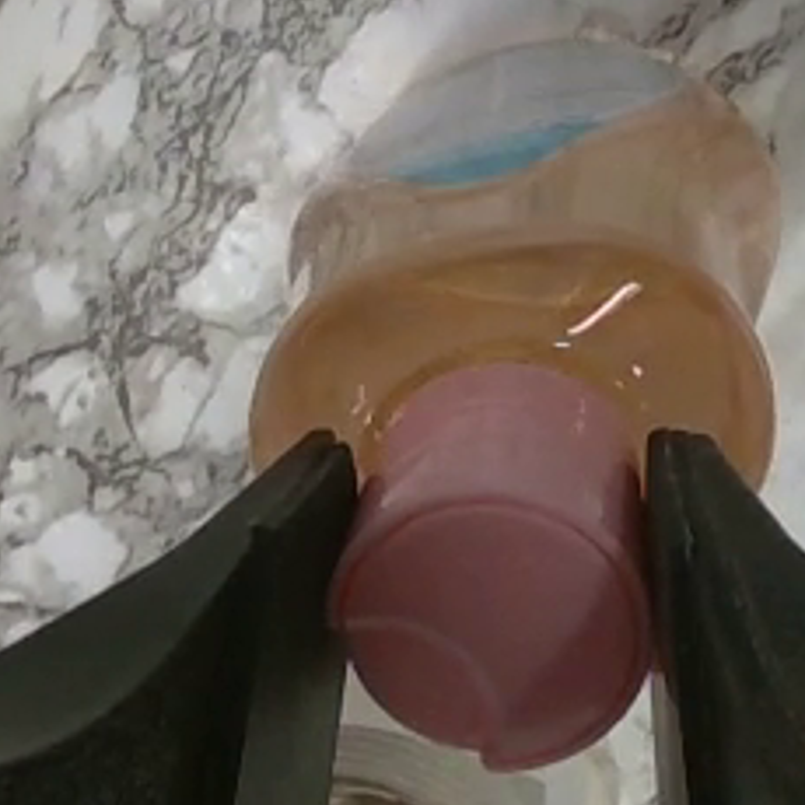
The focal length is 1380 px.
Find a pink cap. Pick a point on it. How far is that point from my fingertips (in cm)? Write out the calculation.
Where the fingertips would meet: at (502, 462), depth: about 14.9 cm
Pink cap: at (491, 603), depth: about 12.5 cm
Ahead = object depth - fingertip depth = 12.5 - 14.9 = -2.4 cm
Right of the fingertips: about 0.0 cm
Down from the fingertips: about 1.0 cm
Total distance = sqrt(ahead^2 + right^2 + down^2) = sqrt((-2.4)^2 + 0.0^2 + 1.0^2) = 2.6 cm
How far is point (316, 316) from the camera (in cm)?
16.4
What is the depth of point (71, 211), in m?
0.322
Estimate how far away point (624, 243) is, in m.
0.160
